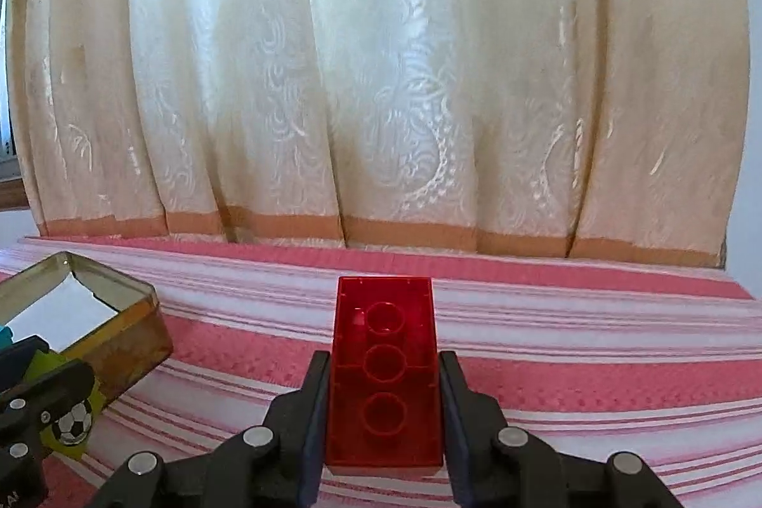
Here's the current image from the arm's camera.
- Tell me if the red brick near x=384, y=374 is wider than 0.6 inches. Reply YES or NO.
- YES
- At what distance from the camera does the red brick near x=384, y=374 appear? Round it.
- 4 inches
